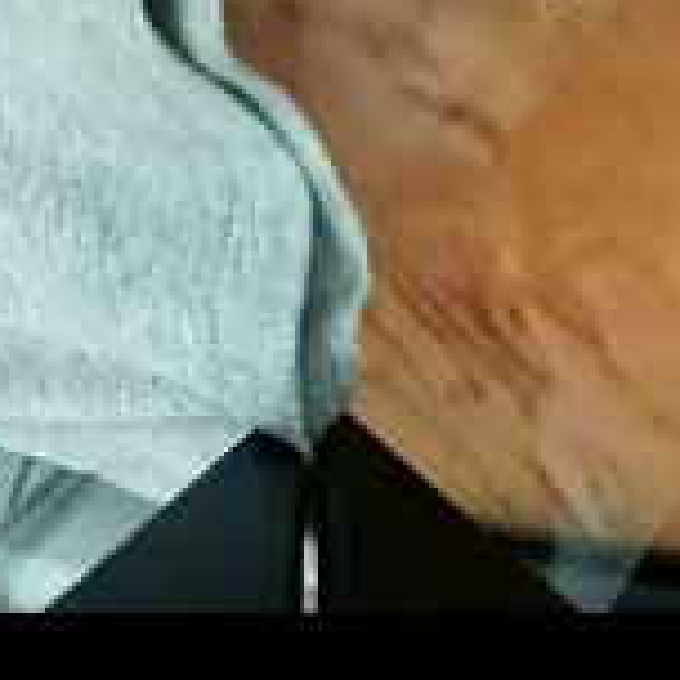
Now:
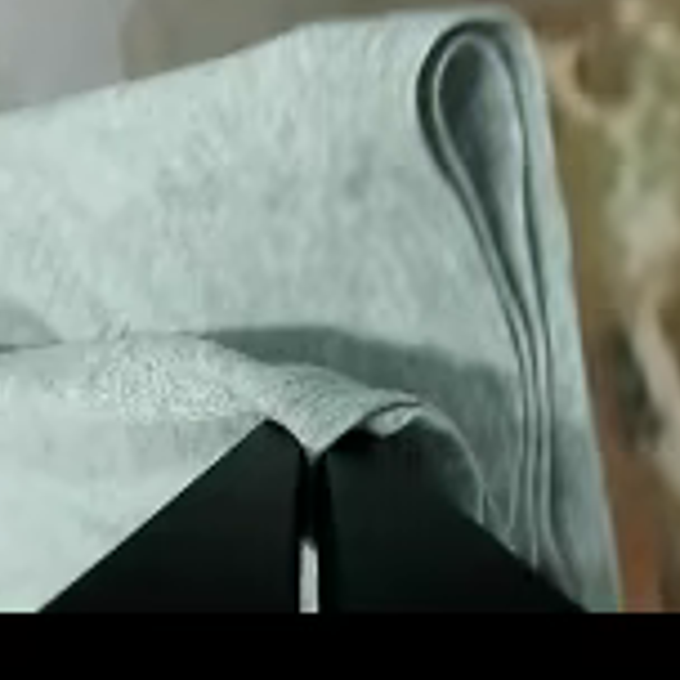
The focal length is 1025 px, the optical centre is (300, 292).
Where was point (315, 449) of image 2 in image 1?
moved
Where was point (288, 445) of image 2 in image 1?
on the gripper
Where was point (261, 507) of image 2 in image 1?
on the gripper
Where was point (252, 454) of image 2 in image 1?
on the gripper
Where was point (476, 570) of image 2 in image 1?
on the gripper
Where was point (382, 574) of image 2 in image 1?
on the gripper
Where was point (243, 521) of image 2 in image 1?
on the gripper
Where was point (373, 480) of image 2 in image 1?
on the gripper
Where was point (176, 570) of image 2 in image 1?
on the gripper
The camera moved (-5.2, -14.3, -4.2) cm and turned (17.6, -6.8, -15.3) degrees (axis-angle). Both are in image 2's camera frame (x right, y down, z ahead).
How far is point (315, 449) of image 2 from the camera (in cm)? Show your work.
Same point in image 1: it moved, so can't triangulate
Depth ~ 14.4 cm
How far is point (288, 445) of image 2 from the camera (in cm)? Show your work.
Same point in image 1: it moves with the camera, so can't triangulate
Depth ~ 14.4 cm
